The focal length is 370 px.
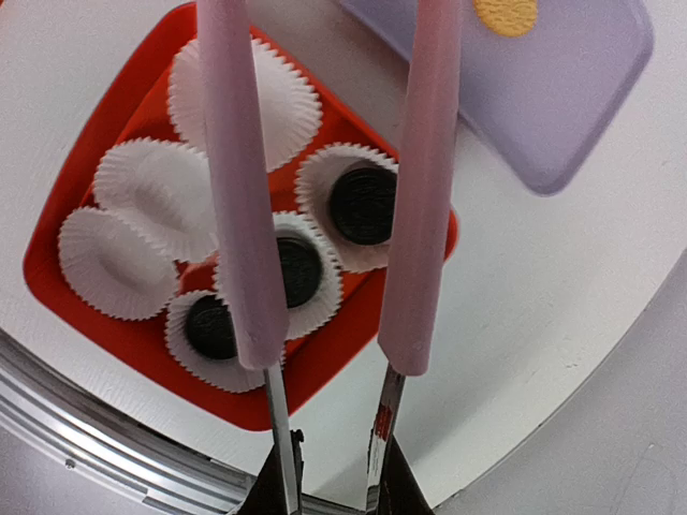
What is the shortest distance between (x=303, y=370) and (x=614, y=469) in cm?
36.9

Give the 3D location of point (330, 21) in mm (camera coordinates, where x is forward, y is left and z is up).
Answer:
(185, 3, 138)

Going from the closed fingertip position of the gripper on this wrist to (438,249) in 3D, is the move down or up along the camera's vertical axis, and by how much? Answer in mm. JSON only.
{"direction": "up", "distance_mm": 54}

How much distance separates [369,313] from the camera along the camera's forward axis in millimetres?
215

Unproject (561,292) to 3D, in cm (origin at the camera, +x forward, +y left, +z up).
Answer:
(28.8, -20.3, -3.1)

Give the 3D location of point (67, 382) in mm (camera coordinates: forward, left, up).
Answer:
(248, 232, -107)

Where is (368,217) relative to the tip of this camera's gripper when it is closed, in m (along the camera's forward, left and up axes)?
(0.123, -0.020, 0.076)

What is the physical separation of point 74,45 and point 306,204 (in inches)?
7.11

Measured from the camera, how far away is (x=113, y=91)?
0.134m

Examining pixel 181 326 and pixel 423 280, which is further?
pixel 181 326

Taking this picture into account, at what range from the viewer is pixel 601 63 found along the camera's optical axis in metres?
0.211

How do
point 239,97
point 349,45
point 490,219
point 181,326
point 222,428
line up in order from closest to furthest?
point 239,97, point 349,45, point 181,326, point 490,219, point 222,428

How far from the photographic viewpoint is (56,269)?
0.598 feet

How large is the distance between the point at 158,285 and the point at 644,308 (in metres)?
0.494

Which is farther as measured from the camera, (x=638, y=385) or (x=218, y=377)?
(x=638, y=385)

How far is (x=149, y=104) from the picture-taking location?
0.183m

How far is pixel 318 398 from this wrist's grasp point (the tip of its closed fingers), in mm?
202

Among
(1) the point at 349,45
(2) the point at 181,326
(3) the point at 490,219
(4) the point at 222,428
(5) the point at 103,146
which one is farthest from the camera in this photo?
(4) the point at 222,428

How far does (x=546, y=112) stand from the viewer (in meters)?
0.221

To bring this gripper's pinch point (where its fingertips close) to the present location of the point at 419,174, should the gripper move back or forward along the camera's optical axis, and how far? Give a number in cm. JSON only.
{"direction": "back", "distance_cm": 3.3}

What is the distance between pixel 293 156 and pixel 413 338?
15.1 centimetres

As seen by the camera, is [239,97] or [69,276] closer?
[239,97]

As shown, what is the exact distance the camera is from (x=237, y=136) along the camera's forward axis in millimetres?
60

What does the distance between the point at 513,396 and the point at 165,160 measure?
1.209 ft

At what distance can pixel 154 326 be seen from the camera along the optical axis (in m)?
0.226

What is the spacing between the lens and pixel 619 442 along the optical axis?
11.46 inches

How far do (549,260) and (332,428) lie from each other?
0.236 metres
